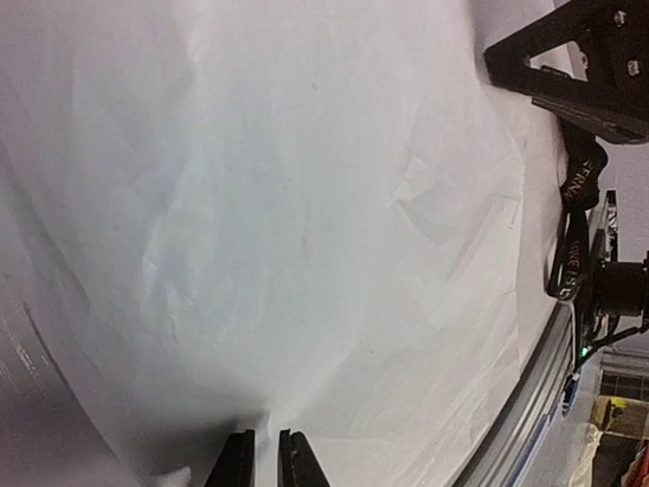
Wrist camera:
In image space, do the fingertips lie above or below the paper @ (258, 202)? below
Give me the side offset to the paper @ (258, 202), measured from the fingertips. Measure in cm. left by 0.4 centimetres
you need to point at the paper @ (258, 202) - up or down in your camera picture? up
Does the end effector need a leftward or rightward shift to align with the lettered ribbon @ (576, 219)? right
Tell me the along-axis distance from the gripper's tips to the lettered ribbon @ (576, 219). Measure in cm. 22.2 centimetres
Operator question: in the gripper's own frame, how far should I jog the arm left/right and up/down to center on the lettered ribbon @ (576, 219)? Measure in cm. right by 28.5 centimetres and down by 2.5 centimetres
